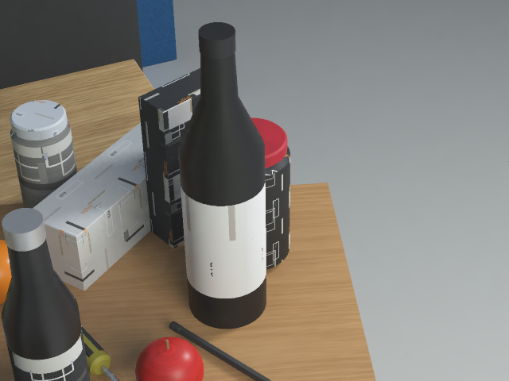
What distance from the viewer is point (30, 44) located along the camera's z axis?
1.344 metres

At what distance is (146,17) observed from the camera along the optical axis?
2.849 meters

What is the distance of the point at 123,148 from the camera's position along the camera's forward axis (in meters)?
1.132

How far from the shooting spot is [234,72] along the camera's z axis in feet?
2.880

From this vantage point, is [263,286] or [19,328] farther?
[263,286]

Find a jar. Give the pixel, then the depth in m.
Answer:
[41, 149], 1.070 m

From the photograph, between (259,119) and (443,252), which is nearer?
(259,119)

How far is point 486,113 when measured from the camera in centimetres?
273.5

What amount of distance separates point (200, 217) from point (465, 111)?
1911 mm

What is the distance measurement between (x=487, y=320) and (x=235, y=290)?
1.267m

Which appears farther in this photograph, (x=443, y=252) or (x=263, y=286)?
(x=443, y=252)

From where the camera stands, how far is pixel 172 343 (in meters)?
0.927

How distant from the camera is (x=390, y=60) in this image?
294.7 centimetres

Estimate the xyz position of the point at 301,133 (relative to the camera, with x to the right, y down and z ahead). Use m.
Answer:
(0.117, -0.142, 2.673)

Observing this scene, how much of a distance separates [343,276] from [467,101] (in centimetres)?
179.5

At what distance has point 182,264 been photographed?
42.90 inches

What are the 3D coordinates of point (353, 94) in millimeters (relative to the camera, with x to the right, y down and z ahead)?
(261, -253, 2812)

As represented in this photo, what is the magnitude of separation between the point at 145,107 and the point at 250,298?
0.209m
